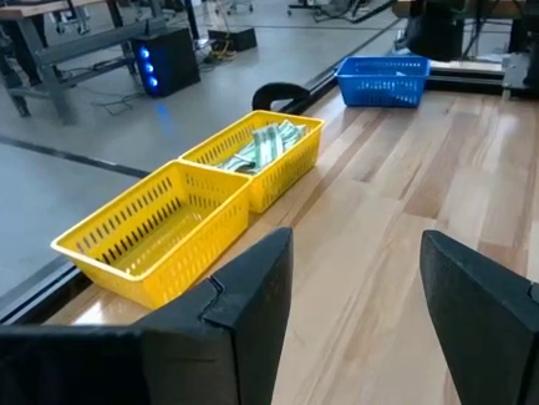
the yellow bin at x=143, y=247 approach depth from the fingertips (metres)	0.269
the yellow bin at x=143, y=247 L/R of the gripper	left
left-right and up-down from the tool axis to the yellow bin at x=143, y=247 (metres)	left: 0.197, down: 0.146
